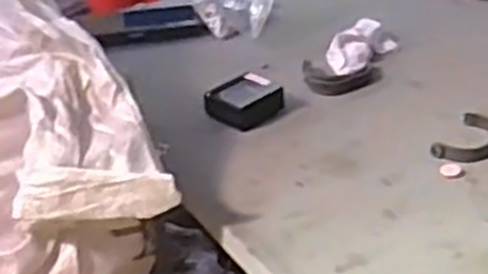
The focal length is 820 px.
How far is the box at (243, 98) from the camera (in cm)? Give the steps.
Opposite edges: (203, 101), (284, 101)
Real size ~ 8.1 cm
Apparent size = 284 - 203 = 81 px
Distance from the camera = focal length * real size / apparent size = 820 * 8.1 / 81 = 82.0 cm
